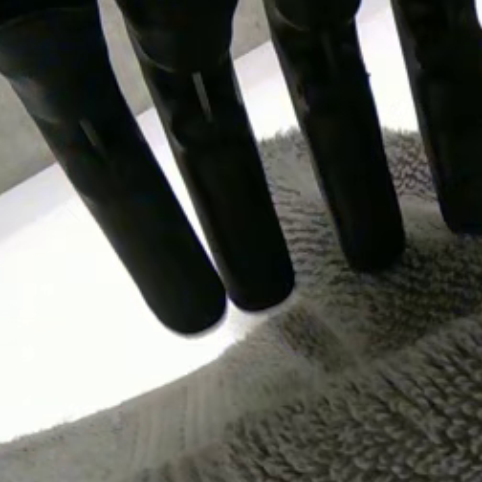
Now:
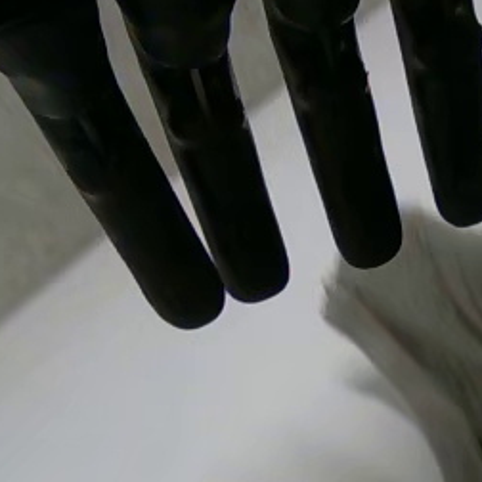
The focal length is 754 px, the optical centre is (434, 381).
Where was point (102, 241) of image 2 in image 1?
out of view
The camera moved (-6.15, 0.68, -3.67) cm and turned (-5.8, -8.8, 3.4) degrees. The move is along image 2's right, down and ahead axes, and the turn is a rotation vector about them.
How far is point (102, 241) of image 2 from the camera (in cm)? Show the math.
In image 1: out of view, so can't triangulate
Depth by eye: about 64.7 cm
